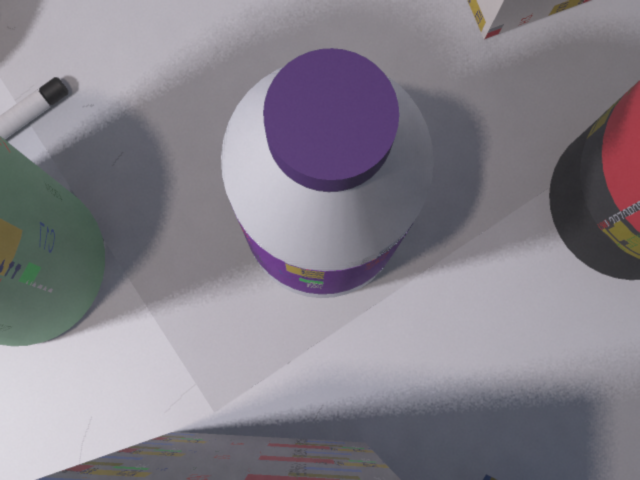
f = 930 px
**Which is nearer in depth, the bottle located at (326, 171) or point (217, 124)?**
the bottle located at (326, 171)

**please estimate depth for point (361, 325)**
~0.335 metres

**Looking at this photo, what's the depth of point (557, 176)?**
~0.333 metres

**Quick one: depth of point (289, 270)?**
~0.269 metres

